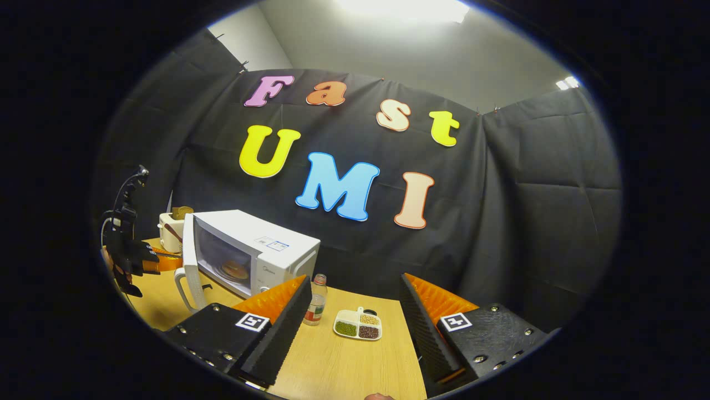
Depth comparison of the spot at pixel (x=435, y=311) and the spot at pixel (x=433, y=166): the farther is the spot at pixel (x=433, y=166).
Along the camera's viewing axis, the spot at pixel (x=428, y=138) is 80.3 cm out.
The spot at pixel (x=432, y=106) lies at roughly 80.8 cm from the camera.
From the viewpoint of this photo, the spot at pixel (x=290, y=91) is 80.5 cm away.
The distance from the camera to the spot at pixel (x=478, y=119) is 74.8 cm.
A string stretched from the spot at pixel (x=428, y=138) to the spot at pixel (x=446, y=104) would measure 33.1 cm.
